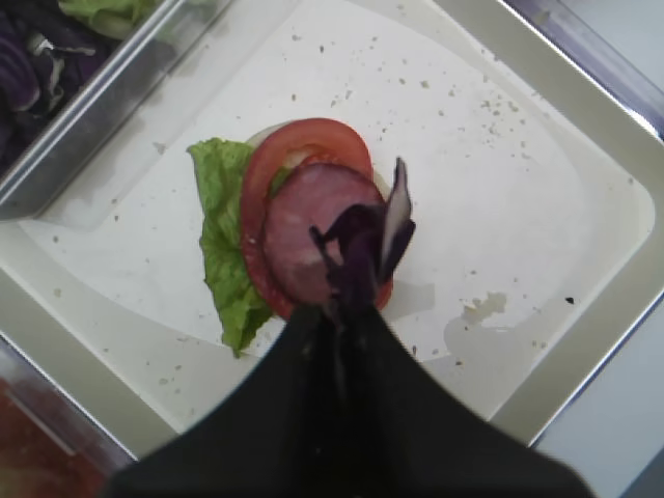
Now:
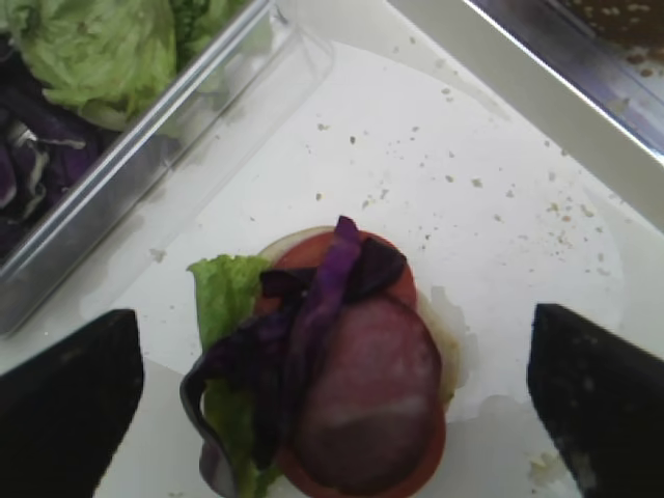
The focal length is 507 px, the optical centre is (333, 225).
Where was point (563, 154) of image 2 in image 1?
[495, 59]
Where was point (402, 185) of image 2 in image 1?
[363, 87]
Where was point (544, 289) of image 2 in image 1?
[476, 172]
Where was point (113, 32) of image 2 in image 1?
out of view
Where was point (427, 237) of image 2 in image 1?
[384, 130]
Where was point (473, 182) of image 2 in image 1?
[421, 83]
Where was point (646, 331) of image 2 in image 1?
[557, 202]
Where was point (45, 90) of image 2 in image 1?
[60, 3]
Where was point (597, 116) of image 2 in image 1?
[518, 23]
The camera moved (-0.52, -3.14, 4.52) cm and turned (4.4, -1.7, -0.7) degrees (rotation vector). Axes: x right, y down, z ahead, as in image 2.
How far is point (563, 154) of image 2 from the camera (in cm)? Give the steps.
Same point in image 1: (495, 59)
Lens distortion: small
Without the rotation = (495, 59) rotated by (-4.4, 1.7, 0.7) degrees = (510, 102)
Parallax in x = 510 - 563 = -53 px
Pixels from centre = 510 - 333 = 177 px
Depth = (focal length * move right - pixels from centre * move ahead) / parallax = (507 * (-0.52) - 177 * 4.52) / (-53) = (-263.64 - 800.04) / (-53) = -1063.68 / (-53) = 20.1 cm
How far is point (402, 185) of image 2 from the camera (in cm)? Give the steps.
Same point in image 1: (363, 87)
Lens distortion: small
Without the rotation = (363, 87) rotated by (-4.4, 1.7, 0.7) degrees = (379, 128)
Parallax in y = 128 - 185 = -57 px
Pixels from centre = 128 - 225 = -97 px
Depth = (focal length * move down - pixels from centre * move ahead) / parallax = (507 * (-3.14) - (-97) * 4.52) / (-57) = (-1591.98 - (-438.44)) / (-57) = -1153.54 / (-57) = 20.2 cm
